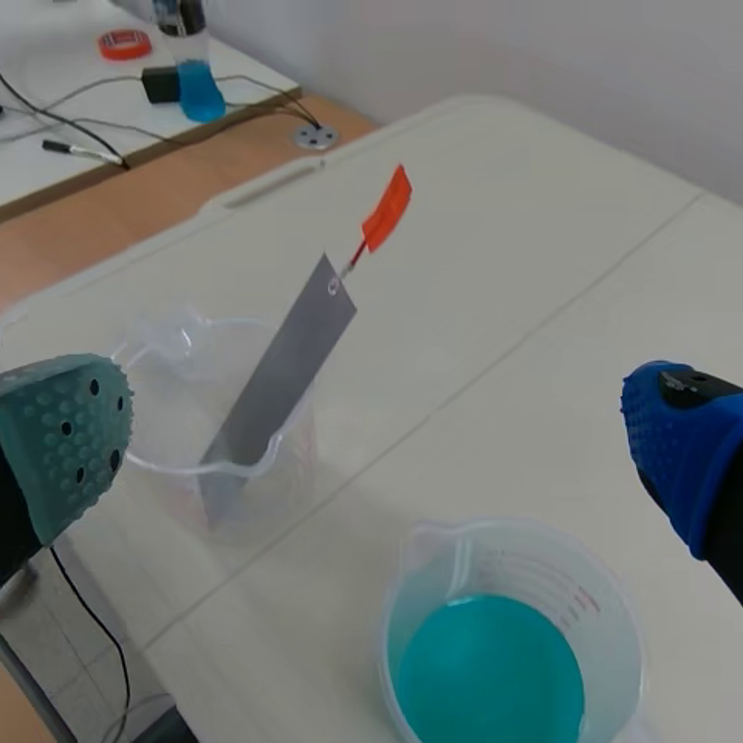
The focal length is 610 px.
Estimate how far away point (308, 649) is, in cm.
29.3
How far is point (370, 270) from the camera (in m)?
0.462
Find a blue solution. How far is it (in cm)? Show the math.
Location: (486, 681)
Opposite edges: (398, 668), (579, 668)
Span in pixels = 579 − 398 = 181 px
Real span ≈ 8.1 cm
Distance from the camera = focal length × real span / span in pixels = 610 × 8.1 / 181 = 27.3 cm
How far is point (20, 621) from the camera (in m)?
0.899
